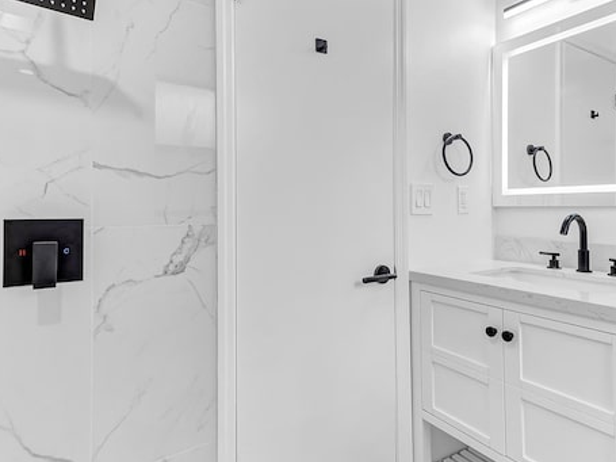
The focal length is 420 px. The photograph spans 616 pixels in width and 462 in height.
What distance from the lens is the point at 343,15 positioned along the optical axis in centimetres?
140

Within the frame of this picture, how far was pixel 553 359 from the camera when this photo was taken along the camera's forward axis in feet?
3.79

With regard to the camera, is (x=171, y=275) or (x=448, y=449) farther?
(x=448, y=449)

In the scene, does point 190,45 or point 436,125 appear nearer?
point 190,45

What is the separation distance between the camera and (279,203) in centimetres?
128

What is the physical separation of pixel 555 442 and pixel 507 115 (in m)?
1.30

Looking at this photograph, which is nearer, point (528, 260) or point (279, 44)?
point (279, 44)

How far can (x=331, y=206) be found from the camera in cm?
139

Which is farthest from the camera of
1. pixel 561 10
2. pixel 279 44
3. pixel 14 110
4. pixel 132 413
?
pixel 561 10

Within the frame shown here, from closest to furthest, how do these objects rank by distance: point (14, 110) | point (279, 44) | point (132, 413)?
point (14, 110)
point (132, 413)
point (279, 44)

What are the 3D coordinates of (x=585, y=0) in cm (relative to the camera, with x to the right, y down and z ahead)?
(109, -90, 158)

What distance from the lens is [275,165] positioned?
127 centimetres

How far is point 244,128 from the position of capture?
3.93 feet

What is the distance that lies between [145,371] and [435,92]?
1.42 m

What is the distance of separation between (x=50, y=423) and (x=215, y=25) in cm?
104

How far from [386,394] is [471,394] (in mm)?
303

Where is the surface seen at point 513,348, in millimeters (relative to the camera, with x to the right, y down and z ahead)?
(608, 346, 1244)

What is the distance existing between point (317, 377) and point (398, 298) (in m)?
0.43

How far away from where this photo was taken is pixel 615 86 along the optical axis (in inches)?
59.0

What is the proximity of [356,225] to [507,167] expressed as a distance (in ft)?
2.82

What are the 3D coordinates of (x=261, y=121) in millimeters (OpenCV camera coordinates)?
(-136, -326, 1232)

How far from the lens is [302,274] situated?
1.33m

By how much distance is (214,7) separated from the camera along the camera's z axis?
3.69 feet
